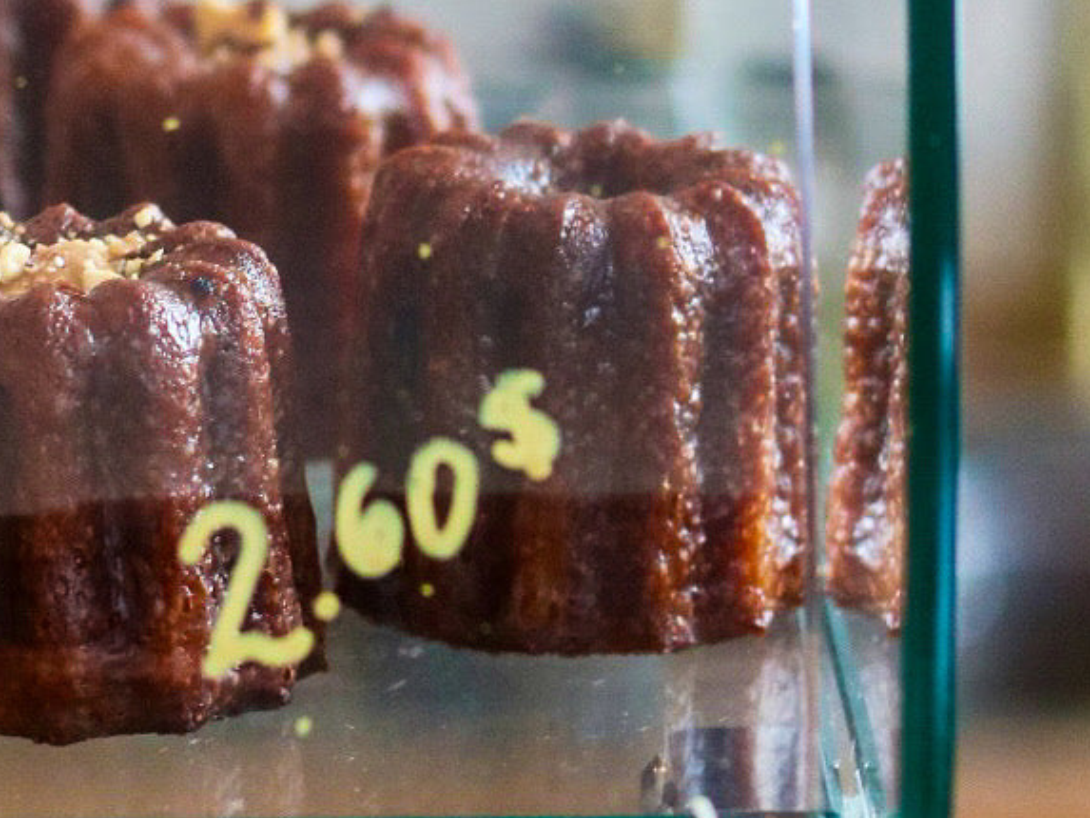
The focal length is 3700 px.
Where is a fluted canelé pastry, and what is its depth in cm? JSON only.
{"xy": [50, 476], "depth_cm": 37.3}
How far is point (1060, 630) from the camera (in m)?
0.58
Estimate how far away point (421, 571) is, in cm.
39.0
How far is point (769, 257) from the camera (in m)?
0.39
